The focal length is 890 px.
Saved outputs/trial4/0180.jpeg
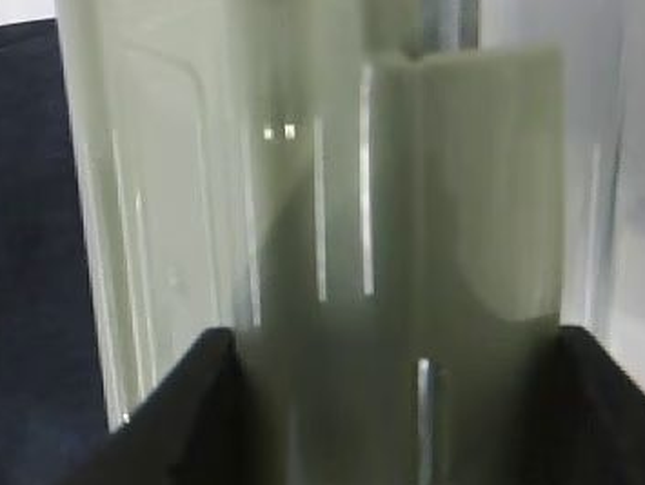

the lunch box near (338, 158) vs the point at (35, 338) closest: The lunch box near (338, 158).
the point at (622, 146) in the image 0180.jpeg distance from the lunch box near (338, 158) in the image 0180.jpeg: 4.1 inches.
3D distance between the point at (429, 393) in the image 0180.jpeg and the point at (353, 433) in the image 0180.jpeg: 0.4 inches.
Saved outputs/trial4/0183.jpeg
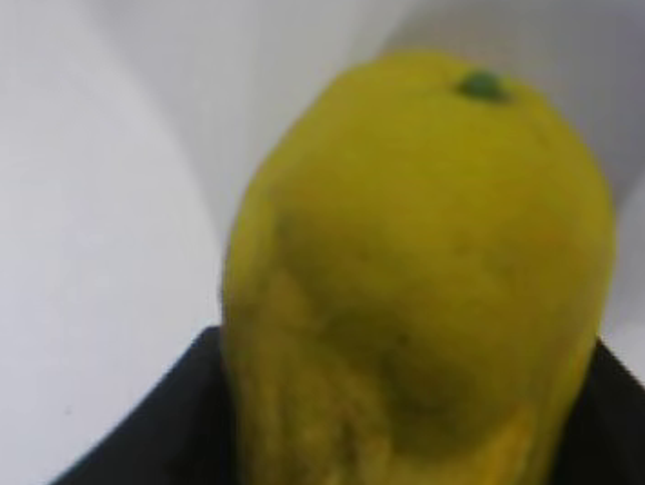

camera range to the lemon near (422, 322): 3.2 inches.
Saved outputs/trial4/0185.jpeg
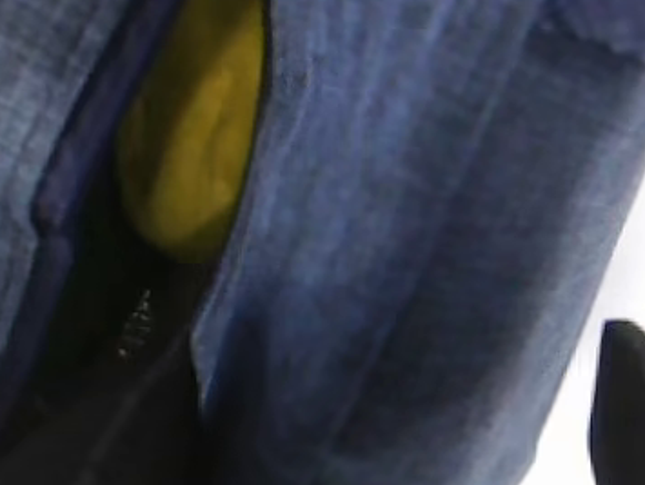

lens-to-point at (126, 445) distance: 3.6 inches.
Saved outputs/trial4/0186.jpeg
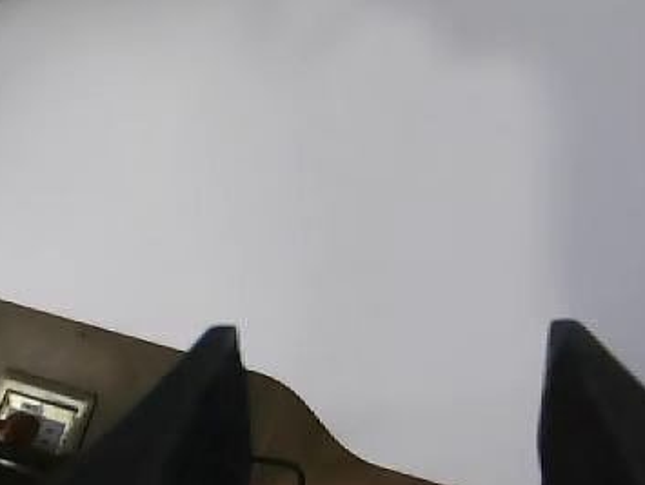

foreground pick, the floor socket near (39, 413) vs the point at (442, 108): The point at (442, 108).
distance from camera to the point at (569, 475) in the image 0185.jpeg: 10.4 inches.
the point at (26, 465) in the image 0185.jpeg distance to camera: 3.4 inches.
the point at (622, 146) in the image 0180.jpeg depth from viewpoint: 7.0 inches.
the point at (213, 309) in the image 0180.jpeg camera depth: 4.9 inches.
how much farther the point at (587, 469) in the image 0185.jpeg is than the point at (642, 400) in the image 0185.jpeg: 6.5 inches.
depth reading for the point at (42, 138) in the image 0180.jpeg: 15.8 inches.
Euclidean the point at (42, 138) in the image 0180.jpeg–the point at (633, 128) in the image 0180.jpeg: 11.5 inches.
